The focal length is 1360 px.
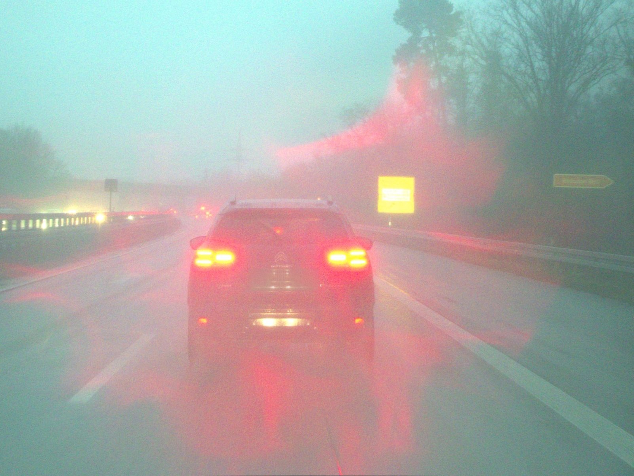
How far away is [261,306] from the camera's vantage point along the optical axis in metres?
11.7

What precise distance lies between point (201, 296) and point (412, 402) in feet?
6.77

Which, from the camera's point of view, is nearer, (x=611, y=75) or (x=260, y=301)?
(x=260, y=301)

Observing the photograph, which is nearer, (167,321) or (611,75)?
(167,321)

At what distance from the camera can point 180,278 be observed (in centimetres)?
1184

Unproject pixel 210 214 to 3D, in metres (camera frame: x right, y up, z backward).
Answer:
(-0.93, 0.20, -11.87)

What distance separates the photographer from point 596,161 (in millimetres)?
34436

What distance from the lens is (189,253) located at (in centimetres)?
1182

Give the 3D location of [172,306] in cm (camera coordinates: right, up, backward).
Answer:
(-126, -60, -1185)

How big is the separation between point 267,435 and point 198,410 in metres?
0.64

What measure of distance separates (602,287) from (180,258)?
24.1m

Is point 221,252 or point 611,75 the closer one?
point 221,252

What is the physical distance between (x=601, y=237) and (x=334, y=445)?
23837 millimetres

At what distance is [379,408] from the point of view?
11821 mm

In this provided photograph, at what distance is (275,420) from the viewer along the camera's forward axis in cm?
1177

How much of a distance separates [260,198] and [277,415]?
1882mm

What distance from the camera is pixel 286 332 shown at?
1181 centimetres

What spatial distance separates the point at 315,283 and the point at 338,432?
129 centimetres

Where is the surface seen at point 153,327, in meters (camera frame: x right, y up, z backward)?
(-1.43, -0.77, -11.87)

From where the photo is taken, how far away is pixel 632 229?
34318mm

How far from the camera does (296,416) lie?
11.8 metres
